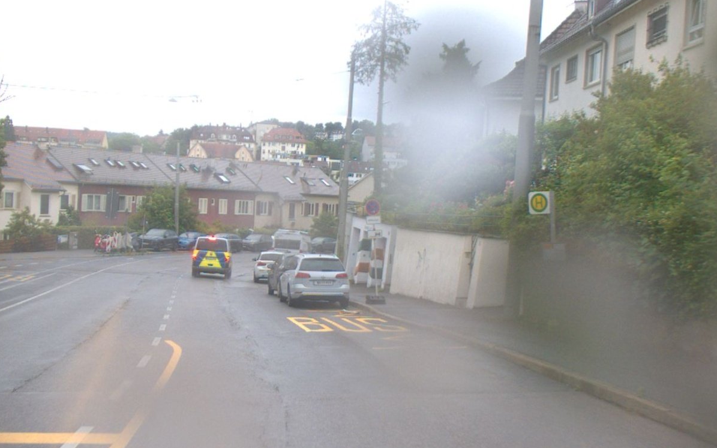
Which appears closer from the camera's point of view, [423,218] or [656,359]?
[656,359]

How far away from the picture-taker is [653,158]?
623 inches

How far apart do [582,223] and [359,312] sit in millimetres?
8394

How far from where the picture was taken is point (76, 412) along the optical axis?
31.4ft

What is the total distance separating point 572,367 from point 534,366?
0.88 m

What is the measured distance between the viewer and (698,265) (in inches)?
537

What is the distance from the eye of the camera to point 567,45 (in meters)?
40.6

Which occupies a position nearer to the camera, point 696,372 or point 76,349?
point 696,372

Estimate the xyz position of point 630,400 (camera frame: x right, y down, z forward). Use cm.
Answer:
(283, 174, 1004)

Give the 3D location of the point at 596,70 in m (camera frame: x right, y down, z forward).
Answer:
(9.03, -5.55, 37.04)

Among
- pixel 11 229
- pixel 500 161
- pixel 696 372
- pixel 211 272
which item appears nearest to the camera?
pixel 696 372

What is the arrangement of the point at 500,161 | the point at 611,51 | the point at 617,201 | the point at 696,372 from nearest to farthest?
the point at 696,372
the point at 617,201
the point at 611,51
the point at 500,161

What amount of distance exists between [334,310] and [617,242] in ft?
37.3

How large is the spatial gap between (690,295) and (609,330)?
312cm

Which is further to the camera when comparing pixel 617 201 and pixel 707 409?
pixel 617 201

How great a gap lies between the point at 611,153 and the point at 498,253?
8086 millimetres

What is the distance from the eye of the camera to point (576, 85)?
38979mm

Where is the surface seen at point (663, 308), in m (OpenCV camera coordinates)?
(4.64, 1.23, 14.74)

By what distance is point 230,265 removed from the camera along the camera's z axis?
1844 inches

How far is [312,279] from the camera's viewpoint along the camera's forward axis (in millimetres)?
26985

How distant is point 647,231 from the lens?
50.0 ft

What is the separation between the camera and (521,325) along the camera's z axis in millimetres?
19290

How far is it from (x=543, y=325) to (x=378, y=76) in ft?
94.1
